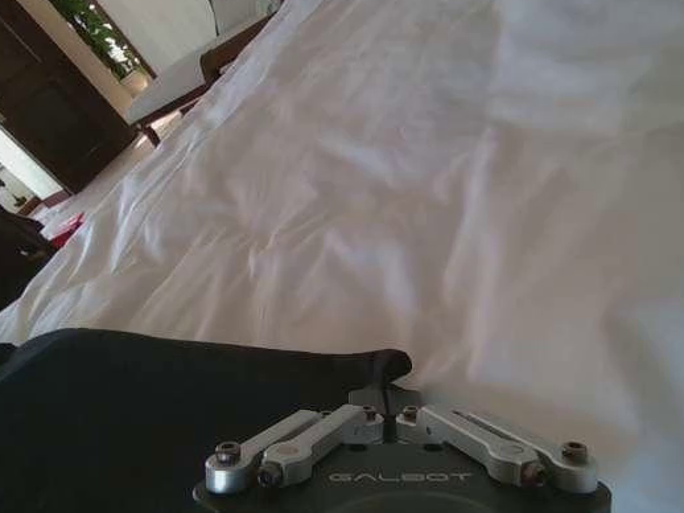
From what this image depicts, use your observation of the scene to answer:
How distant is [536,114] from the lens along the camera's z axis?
34.8cm

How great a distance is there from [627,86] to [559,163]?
0.069 metres

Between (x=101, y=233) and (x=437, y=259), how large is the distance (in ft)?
1.810

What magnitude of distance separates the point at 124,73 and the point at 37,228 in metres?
2.265

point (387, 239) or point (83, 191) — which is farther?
point (83, 191)

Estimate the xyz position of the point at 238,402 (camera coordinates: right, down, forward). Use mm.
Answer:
(-55, 78, 273)

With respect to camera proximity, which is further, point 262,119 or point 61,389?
point 262,119

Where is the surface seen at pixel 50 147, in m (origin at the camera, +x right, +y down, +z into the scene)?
(-2.491, -0.931, 4.511)

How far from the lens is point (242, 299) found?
37.0cm

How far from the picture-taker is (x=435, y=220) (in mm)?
327

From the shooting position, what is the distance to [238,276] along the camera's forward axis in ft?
1.296

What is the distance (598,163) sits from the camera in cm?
26.8

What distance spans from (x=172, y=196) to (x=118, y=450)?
36.1cm

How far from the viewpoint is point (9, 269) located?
3.175 m

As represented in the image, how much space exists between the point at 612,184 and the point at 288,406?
0.633ft

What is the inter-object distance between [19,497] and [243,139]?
1.418 ft

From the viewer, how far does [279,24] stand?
44.41 inches

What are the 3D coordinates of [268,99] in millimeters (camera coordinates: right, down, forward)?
(-95, -205, 689)

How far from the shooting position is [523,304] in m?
0.232

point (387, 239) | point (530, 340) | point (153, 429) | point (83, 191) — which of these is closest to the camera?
point (530, 340)

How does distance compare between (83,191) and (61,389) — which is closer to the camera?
(61,389)

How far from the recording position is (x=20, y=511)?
0.289 m

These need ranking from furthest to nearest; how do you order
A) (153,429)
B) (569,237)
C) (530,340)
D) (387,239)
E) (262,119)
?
1. (262,119)
2. (387,239)
3. (153,429)
4. (569,237)
5. (530,340)
